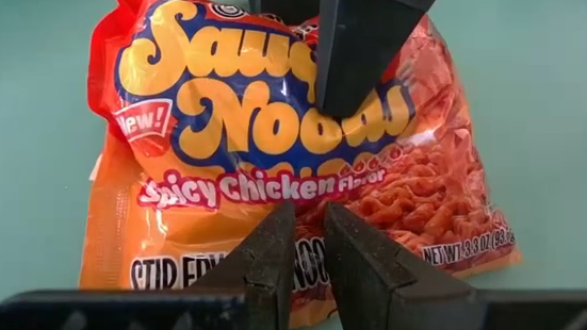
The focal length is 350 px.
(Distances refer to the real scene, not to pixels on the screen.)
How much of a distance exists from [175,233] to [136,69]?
5.1cm

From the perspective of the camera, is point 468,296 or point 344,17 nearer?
point 468,296

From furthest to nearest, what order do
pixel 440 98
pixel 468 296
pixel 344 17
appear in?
pixel 440 98, pixel 344 17, pixel 468 296

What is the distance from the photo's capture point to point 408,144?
0.124 m

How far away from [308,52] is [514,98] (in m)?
0.127

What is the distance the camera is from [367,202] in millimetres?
119

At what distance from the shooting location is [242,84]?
0.104m

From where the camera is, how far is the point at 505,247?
13.2 cm

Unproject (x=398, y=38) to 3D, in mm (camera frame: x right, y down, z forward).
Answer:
(27, -33, 90)

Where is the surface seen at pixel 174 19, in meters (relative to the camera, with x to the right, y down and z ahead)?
(-0.036, -0.044, 0.101)

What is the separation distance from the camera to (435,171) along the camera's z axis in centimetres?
12.5

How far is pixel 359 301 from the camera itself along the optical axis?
0.074 m

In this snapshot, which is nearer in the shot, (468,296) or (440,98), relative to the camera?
(468,296)

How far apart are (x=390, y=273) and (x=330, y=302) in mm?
53

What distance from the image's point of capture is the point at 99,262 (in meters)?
0.102

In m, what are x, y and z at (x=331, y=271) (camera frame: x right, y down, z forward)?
(0.010, 0.029, 0.095)

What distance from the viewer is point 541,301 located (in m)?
0.036

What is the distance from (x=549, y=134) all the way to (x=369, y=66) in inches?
4.93

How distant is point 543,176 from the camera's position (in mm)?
161

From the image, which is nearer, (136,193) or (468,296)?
(468,296)

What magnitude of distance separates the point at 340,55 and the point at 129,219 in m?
0.082

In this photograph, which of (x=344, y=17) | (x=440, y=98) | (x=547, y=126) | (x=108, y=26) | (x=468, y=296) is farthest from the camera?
(x=547, y=126)
